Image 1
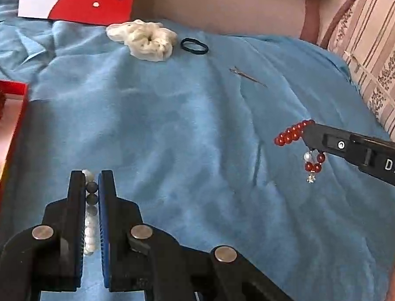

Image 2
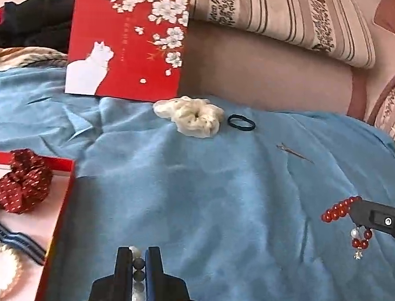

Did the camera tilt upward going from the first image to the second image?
yes
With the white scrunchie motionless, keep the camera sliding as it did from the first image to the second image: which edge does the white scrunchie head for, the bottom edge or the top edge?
the bottom edge
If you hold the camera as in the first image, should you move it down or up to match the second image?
up
